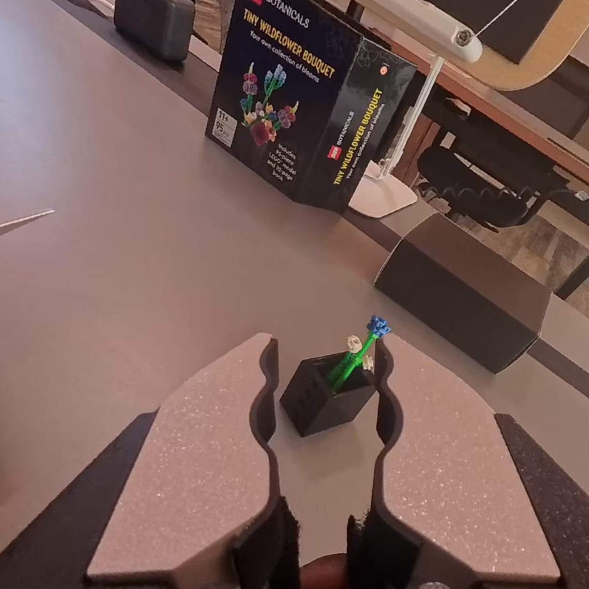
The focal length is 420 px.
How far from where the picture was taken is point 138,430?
0.09m

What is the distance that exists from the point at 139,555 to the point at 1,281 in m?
0.19

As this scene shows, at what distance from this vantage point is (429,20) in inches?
15.38

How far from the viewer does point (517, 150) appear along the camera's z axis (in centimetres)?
156.6

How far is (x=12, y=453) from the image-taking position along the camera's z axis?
152 millimetres

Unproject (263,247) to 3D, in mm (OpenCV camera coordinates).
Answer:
(-21, -29, 324)

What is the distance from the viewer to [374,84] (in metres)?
0.36

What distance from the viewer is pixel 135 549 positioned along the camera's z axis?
0.06 metres

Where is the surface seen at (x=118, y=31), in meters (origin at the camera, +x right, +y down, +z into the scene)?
(-0.196, -0.288, 0.566)

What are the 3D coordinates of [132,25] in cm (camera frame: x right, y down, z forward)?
(-17.4, -28.4, 54.8)

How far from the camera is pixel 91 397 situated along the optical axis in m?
0.18

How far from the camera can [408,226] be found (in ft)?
1.56

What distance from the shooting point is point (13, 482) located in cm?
14.4

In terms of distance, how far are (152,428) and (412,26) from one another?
42.8cm
